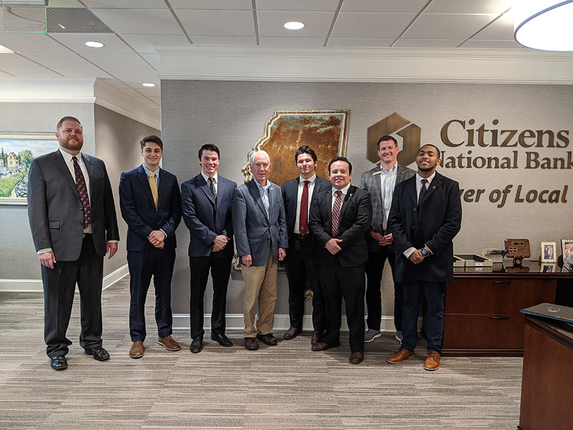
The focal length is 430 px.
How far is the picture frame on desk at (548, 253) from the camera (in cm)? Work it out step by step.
Edge pixels: (549, 242), (549, 263)
Actual size ≈ 19.3 cm
Apparent size = 263 - 242 = 21 px
Depth = focal length * actual size / apparent size = 430 * 19.3 / 21 = 395.2 cm
